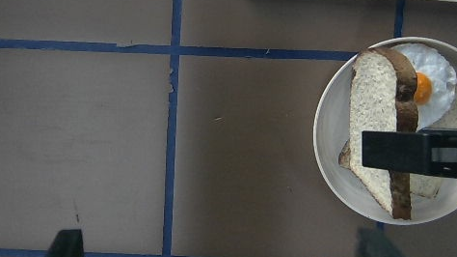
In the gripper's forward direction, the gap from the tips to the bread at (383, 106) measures twenty-six centimetres.
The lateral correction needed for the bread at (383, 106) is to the right.
